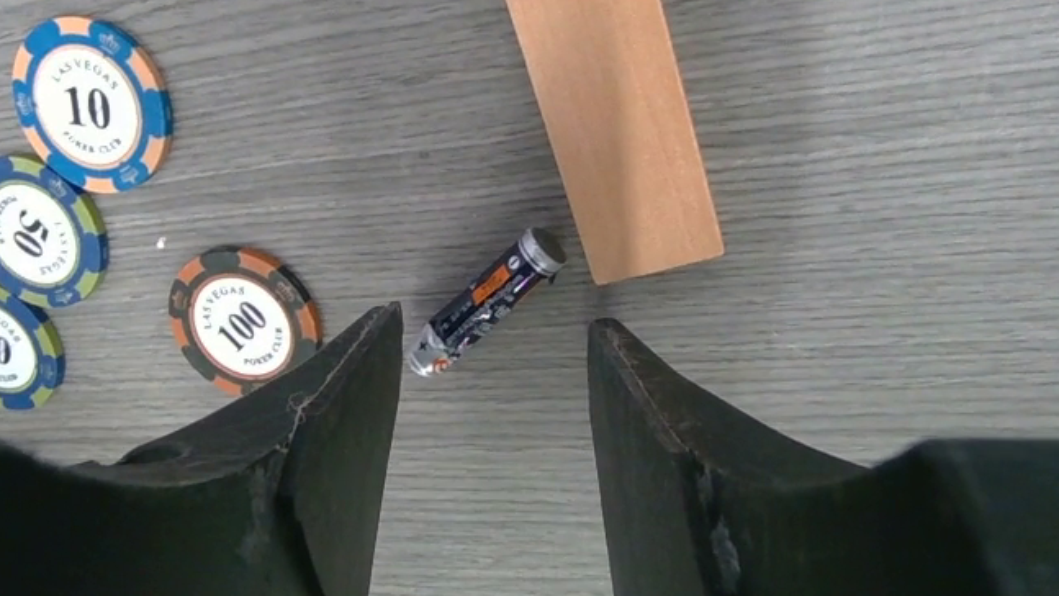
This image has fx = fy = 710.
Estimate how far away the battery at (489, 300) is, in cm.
15.9
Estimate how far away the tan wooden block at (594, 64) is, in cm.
12.2
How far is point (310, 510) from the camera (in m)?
0.08
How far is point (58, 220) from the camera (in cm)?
17.3
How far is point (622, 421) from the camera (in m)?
0.11
